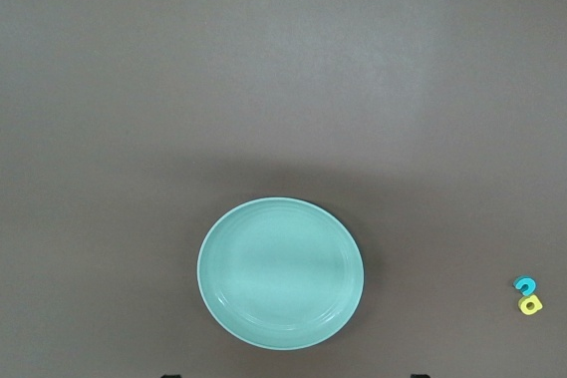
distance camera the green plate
475 millimeters
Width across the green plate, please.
195 millimeters
